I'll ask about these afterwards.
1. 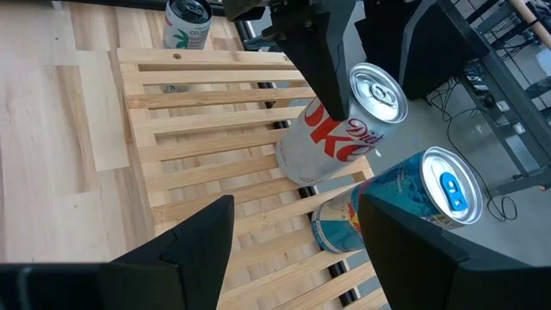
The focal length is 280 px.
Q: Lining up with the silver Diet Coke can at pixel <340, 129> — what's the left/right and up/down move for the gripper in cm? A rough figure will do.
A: Right 4 centimetres; up 0 centimetres
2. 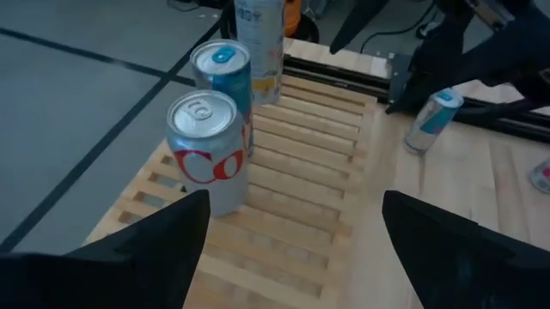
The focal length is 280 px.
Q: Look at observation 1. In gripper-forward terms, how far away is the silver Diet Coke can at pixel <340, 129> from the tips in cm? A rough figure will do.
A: 10 centimetres
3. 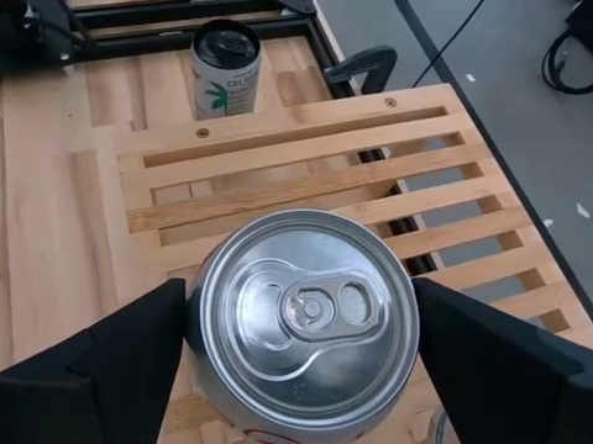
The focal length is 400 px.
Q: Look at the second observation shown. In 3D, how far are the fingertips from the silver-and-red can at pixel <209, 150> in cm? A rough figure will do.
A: 12 centimetres
